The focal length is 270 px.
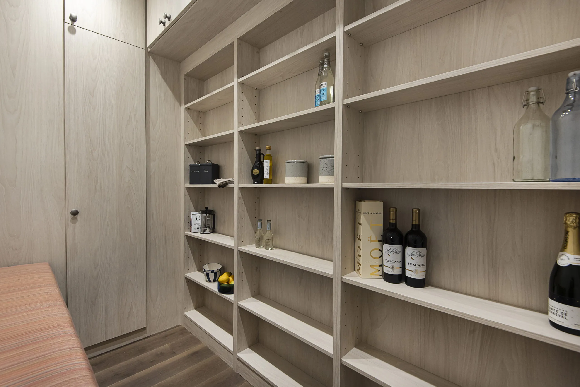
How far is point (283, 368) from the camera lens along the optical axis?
66.4 inches

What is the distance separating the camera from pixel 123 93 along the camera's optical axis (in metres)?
2.09

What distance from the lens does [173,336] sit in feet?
7.44

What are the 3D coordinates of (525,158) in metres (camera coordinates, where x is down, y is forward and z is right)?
(-0.11, 0.86, 0.75)

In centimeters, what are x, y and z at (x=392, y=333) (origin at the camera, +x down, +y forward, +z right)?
(66, 127, 48)

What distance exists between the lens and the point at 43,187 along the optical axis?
5.86ft

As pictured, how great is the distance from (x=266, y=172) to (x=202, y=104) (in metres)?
1.04

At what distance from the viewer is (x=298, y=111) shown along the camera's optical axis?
5.34 feet

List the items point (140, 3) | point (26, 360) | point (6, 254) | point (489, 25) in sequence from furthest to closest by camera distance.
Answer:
point (140, 3)
point (6, 254)
point (489, 25)
point (26, 360)

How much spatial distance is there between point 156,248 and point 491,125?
2400 millimetres

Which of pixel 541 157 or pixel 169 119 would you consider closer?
pixel 541 157

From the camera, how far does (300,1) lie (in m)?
1.44

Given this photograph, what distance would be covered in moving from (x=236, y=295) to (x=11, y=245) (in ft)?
4.73

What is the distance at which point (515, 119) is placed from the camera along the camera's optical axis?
955 millimetres

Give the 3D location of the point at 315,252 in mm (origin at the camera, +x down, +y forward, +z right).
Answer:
(347, 1602, 152)

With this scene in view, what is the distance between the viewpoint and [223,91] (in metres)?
1.97

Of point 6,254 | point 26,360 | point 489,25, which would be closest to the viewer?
point 26,360

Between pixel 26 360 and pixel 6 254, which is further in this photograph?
pixel 6 254

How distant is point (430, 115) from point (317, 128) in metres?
0.61

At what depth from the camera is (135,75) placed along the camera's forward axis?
2.15m

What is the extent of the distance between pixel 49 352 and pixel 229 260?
1.51m

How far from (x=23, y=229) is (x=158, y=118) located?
1.19 m
